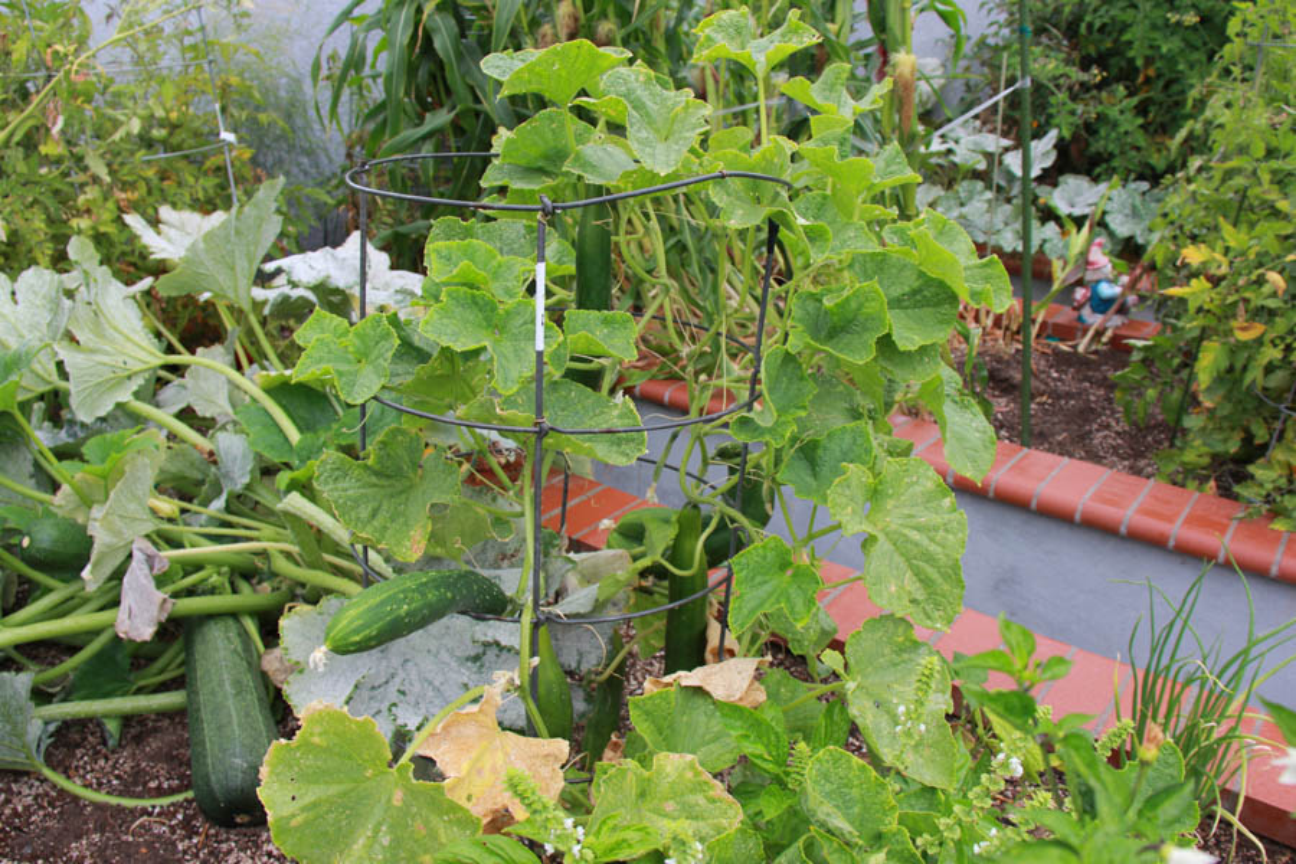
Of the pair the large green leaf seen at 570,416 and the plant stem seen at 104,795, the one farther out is the plant stem.
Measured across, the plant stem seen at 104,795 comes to 10 mm.
